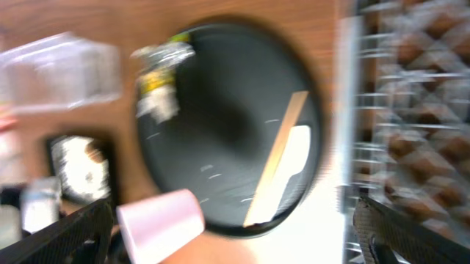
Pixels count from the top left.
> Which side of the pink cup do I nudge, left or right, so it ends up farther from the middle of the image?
Right
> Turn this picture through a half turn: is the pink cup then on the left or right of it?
Right
